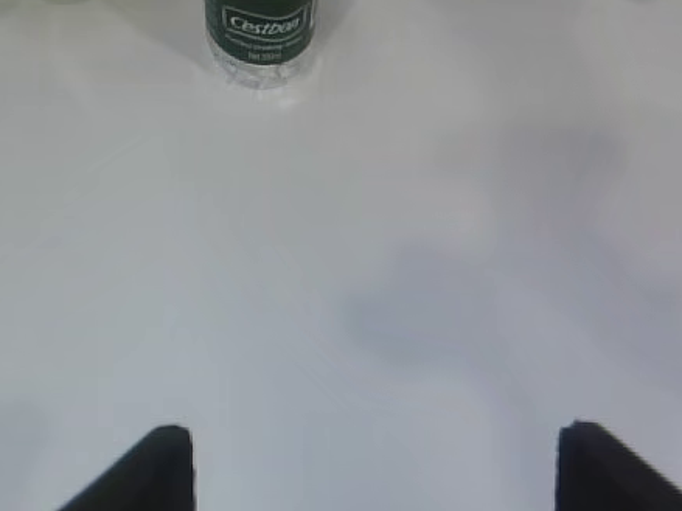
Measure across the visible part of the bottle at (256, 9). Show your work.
True size ~ 5.5 cm
Edges: (205, 9), (314, 9)
Size in the image = 314 - 205 = 109 px
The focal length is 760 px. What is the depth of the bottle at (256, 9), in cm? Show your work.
Depth = focal length * true size / size in the image = 760 * 5.5 / 109 = 38.3 cm
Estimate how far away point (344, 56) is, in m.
0.449
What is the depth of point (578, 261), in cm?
42.0
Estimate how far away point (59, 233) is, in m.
0.387
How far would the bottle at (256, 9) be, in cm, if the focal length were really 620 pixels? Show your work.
Depth = focal length * true size / size in the image = 620 * 5.5 / 109 = 31.3 cm
